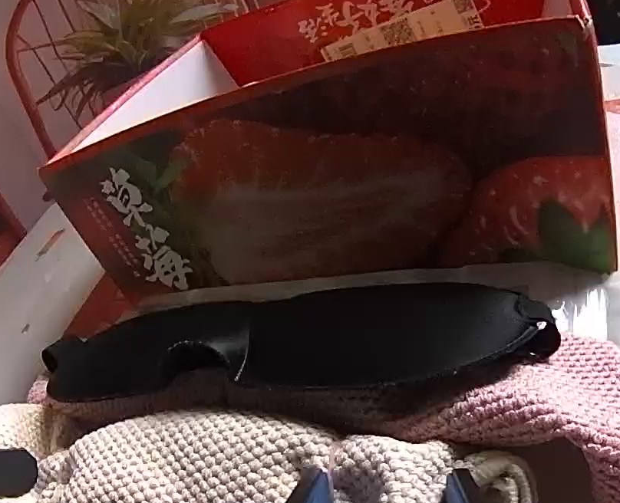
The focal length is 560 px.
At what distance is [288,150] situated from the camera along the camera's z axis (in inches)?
10.30

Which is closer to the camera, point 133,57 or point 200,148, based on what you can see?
point 200,148

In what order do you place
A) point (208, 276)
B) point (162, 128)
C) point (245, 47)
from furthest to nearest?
point (245, 47), point (208, 276), point (162, 128)

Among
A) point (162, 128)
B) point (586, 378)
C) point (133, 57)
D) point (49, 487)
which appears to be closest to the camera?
point (586, 378)

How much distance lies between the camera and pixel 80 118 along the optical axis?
918mm

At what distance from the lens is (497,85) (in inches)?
8.21

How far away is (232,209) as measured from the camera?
0.30 metres

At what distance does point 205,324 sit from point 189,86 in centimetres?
29.5

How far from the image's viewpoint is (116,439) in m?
0.20

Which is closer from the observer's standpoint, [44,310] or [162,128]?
[162,128]

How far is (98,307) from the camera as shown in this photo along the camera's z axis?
0.44m

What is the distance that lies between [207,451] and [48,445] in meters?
0.11

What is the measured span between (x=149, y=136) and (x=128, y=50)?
0.70m

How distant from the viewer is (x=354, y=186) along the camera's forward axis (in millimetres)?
263

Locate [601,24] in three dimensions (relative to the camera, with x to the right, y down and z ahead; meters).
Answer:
(0.655, -0.565, 1.152)

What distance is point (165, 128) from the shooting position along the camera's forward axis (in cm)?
27.5

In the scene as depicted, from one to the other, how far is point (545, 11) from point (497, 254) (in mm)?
213

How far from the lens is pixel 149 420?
0.20 meters

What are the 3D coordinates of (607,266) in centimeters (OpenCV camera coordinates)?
(13.8, 0.3, 24.3)

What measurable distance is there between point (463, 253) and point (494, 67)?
0.318 ft

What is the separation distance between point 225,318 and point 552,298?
5.65 inches

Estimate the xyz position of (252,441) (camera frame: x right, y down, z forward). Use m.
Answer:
(-0.019, 0.059, 0.174)
